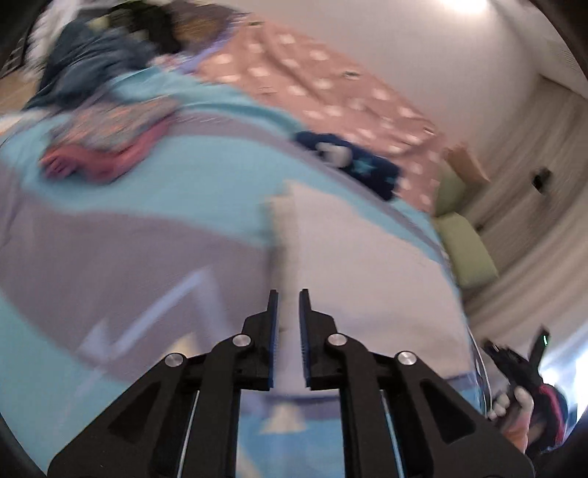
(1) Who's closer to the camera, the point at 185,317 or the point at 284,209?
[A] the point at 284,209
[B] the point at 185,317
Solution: B
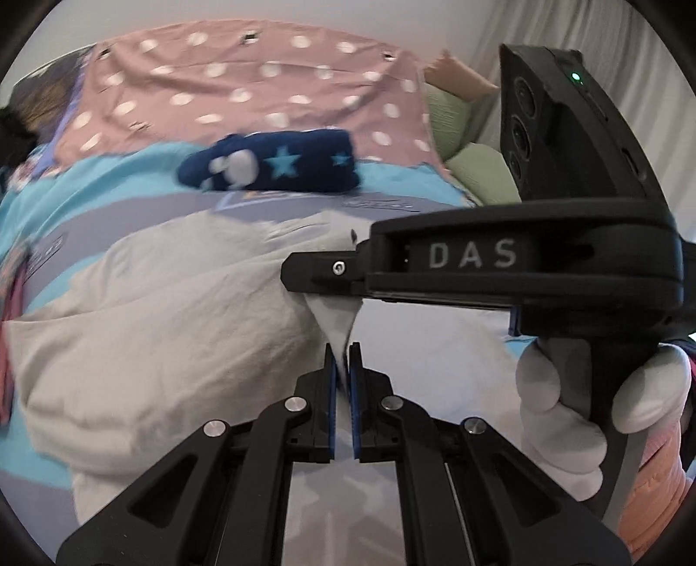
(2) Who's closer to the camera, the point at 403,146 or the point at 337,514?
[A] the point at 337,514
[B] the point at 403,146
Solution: A
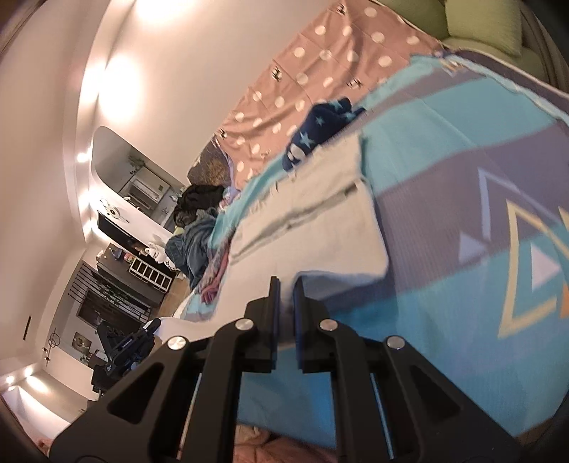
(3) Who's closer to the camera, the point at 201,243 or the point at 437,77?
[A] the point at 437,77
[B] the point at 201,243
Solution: A
